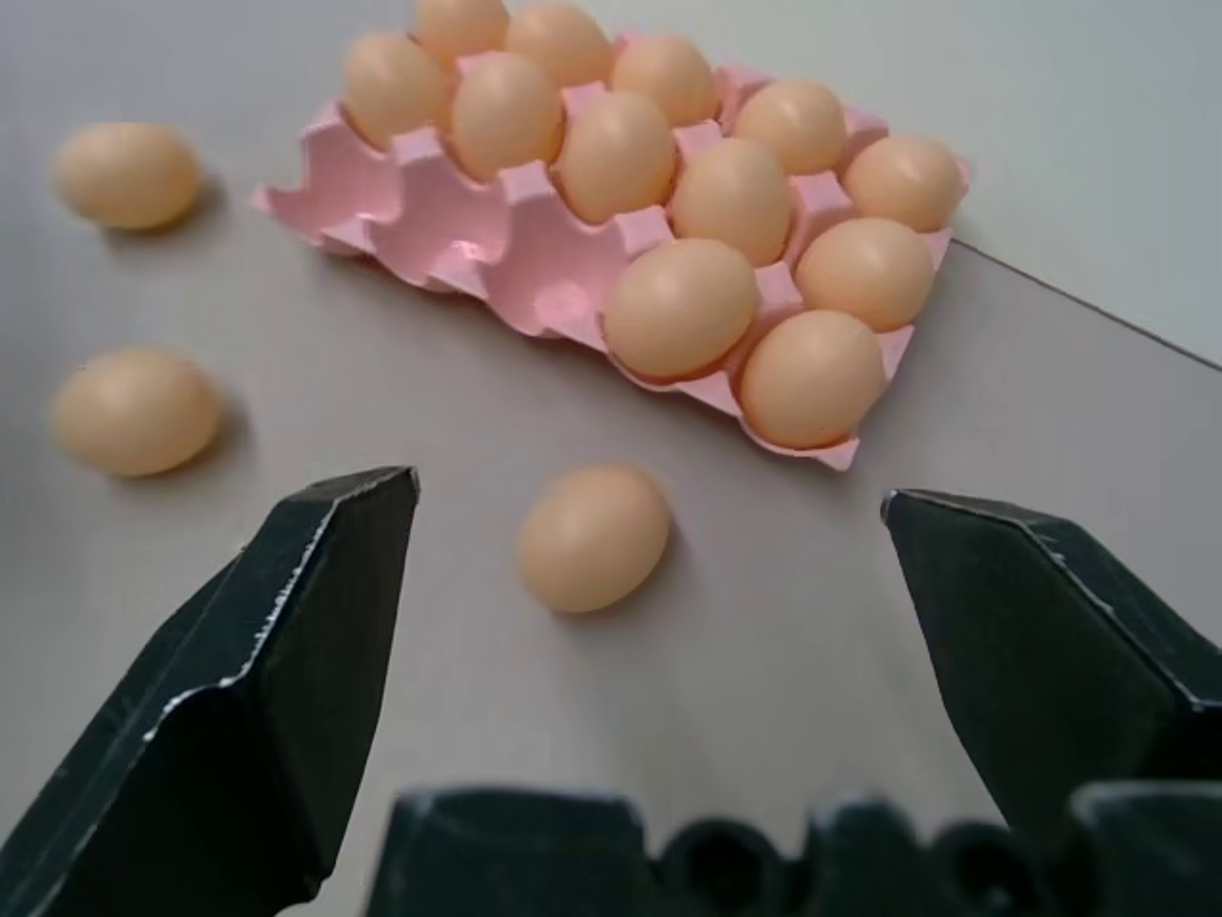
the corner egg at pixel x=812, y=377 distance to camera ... 8.8 inches
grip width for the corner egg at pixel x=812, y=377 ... 1.5 inches
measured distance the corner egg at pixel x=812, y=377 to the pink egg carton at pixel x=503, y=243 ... 4.6 inches
